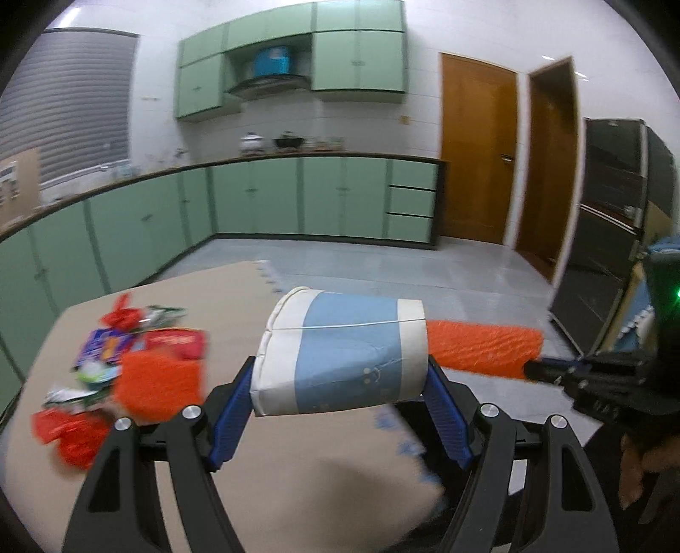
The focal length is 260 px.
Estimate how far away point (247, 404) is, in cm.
9.4
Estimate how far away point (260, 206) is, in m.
2.141
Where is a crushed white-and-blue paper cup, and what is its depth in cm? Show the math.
Pixel: (331, 352)
Endpoints: (257, 352), (427, 343)
Apparent span = √((427 - 257)² + (352 - 343)²) = 170 px
True span ≈ 7.3 cm
Distance from the camera = focal length × true span / apparent span = 260 × 7.3 / 170 = 11.2 cm
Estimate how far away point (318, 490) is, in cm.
16.6
